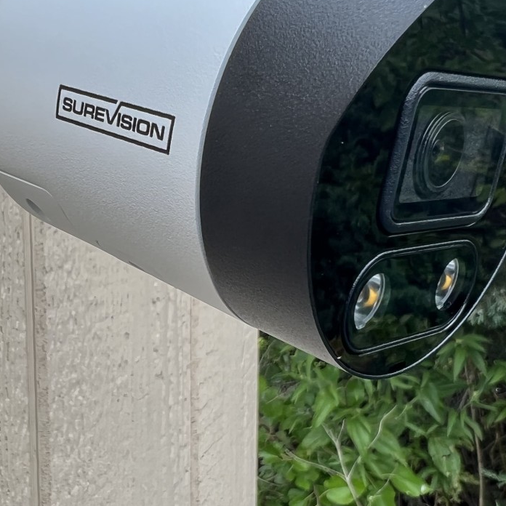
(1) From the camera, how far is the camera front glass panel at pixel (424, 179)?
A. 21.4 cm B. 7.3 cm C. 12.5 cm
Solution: A
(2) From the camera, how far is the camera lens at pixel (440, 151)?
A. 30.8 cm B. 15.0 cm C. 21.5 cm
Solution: C
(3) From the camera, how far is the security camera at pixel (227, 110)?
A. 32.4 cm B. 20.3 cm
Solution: B
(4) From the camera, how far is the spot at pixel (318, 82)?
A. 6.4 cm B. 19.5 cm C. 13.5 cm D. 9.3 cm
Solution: B
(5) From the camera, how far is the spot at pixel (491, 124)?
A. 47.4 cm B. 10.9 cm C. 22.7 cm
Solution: C
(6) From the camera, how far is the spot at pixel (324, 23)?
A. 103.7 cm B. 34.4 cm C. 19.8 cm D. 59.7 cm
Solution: C
